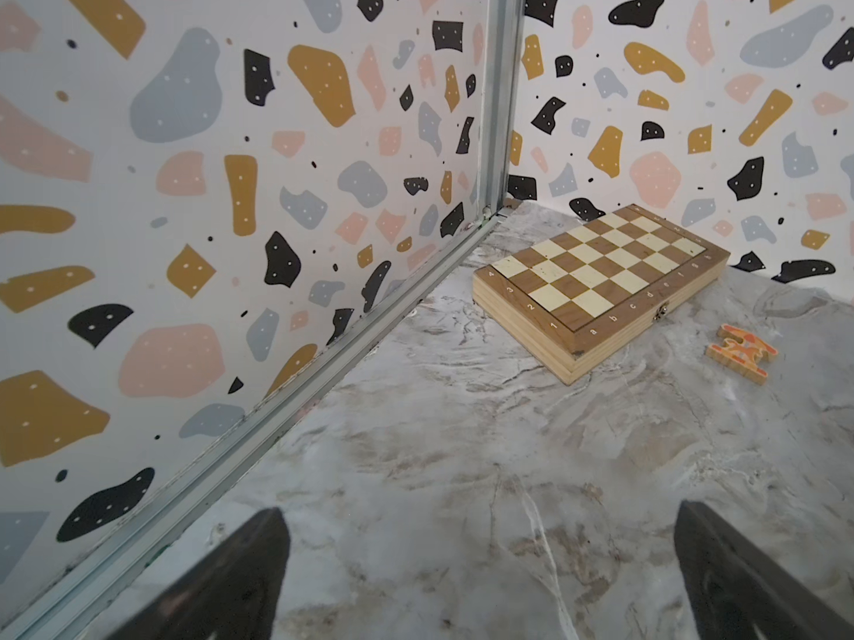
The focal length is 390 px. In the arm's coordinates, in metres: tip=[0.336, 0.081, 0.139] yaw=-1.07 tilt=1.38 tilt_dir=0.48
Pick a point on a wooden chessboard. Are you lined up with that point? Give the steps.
Wooden chessboard: pixel (597, 279)
Going straight down, the gripper lands: below the image
Offset right in the image ≈ 0.113 m
Offset up in the image ≈ 0.247 m
Image right, in the arm's axes = (cos(yaw), sin(yaw)) = (cos(-1.07), sin(-1.07)) = (0.480, -0.877)
Image up, in the arm's axes = (-sin(yaw), cos(yaw)) = (0.877, 0.480)
Move = offset right × image right + offset up × image up = 0.113 × (0.480, -0.877) + 0.247 × (0.877, 0.480) = (0.271, 0.019) m
New position = tip + move = (0.336, 0.081) + (0.271, 0.019) = (0.607, 0.100) m
Distance to move = √(0.271² + 0.019²) = 0.272 m
Lined up (within 0.02 m)? 0.272 ≥ 0.02, so no
